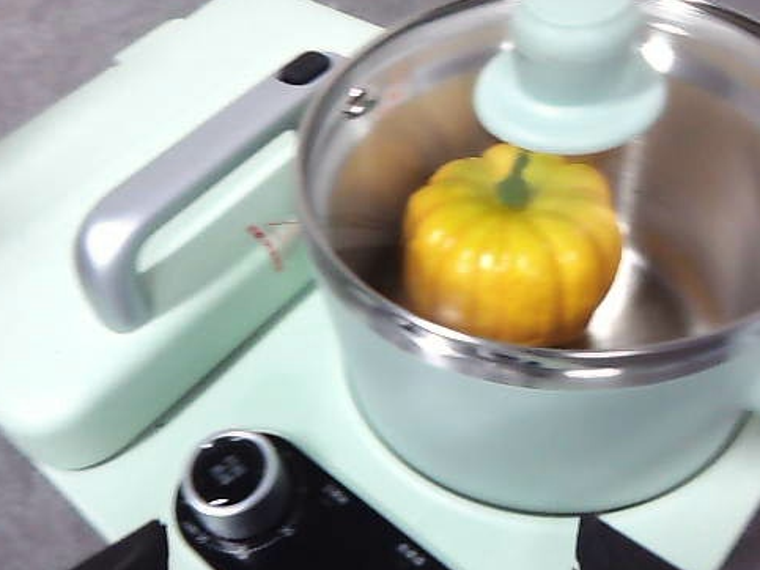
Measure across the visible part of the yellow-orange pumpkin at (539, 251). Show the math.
Actual span ≈ 7.9 cm
Edges: (402, 219), (617, 270)
Span in pixels = √((617 − 402)² + (270 − 219)²) = 221 px
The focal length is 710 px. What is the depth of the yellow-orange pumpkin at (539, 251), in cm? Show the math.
Distance = focal length × actual span / span in pixels = 710 × 7.9 / 221 = 25.4 cm
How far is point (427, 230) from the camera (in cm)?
25.7
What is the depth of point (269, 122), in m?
0.26
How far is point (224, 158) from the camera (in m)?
0.26
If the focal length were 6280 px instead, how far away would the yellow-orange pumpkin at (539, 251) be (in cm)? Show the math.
Distance = focal length × actual span / span in pixels = 6280 × 7.9 / 221 = 224.5 cm
